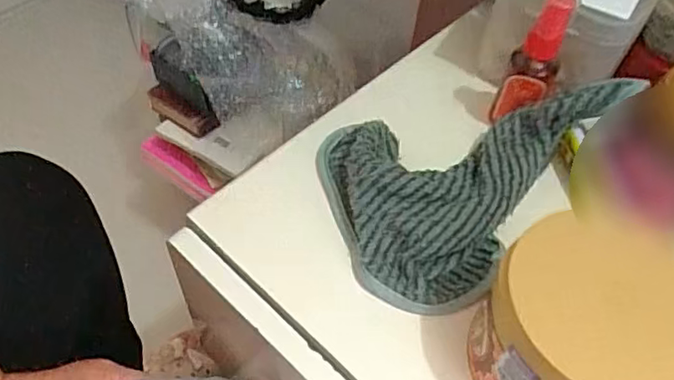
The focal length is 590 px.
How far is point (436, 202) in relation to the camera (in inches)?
13.68

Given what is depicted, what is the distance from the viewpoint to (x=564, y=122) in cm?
38.0

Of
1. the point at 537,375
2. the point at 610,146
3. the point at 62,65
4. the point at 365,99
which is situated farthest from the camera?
the point at 62,65

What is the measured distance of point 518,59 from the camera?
387 mm

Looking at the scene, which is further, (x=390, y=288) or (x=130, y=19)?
(x=130, y=19)

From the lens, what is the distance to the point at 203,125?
0.689 metres

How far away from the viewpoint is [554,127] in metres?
0.382

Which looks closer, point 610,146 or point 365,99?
point 610,146

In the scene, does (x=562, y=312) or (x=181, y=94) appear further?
(x=181, y=94)

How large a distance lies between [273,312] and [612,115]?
232 mm

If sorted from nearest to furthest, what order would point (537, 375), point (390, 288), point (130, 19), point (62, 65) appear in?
point (537, 375) < point (390, 288) < point (130, 19) < point (62, 65)

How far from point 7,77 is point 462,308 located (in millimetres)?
1079

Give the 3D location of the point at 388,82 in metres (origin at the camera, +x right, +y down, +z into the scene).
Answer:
(0.037, -0.080, 0.448)

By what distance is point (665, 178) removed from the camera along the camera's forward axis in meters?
0.354

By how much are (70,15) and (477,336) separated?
1.112 meters

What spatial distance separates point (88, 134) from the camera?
1.097 m

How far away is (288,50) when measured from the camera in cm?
62.4

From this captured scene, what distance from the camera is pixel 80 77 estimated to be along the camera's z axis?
1.110m

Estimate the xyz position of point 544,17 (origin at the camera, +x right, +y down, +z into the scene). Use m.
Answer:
(0.122, -0.102, 0.365)

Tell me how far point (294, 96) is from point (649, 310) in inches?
16.41

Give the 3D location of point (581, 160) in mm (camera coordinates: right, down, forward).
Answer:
(151, -18, 382)

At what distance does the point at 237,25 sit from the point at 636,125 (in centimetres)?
41.1

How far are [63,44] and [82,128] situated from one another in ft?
0.586
